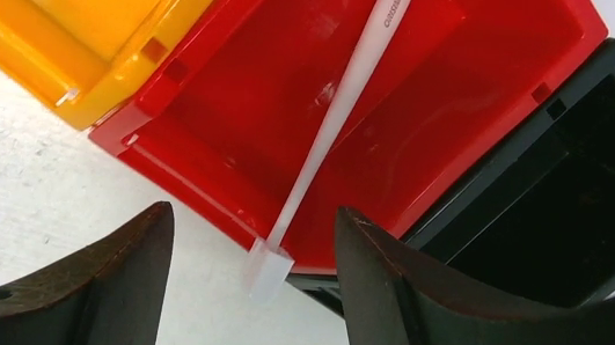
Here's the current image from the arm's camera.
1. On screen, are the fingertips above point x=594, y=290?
yes
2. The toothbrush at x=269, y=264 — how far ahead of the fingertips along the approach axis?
1.2 cm
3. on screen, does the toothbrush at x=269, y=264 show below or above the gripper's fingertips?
below
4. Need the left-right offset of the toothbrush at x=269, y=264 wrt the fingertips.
0.7 cm right
